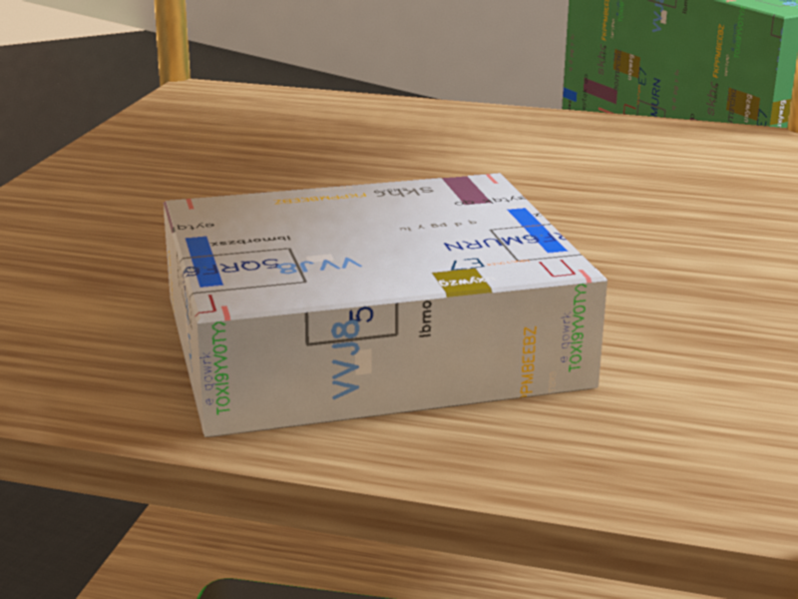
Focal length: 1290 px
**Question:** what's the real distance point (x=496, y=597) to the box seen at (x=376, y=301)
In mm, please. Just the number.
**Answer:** 275

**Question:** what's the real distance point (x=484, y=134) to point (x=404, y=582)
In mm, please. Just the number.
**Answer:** 188

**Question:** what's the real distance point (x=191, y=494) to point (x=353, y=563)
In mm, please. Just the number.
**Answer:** 277

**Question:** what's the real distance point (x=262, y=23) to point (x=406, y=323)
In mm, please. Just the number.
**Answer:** 4577

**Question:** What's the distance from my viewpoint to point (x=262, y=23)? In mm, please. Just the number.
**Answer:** 4721

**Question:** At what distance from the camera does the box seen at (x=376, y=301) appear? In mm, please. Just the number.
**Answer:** 283

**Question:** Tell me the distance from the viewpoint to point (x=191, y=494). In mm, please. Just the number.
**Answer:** 279

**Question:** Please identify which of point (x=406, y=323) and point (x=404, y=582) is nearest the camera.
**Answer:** point (x=406, y=323)

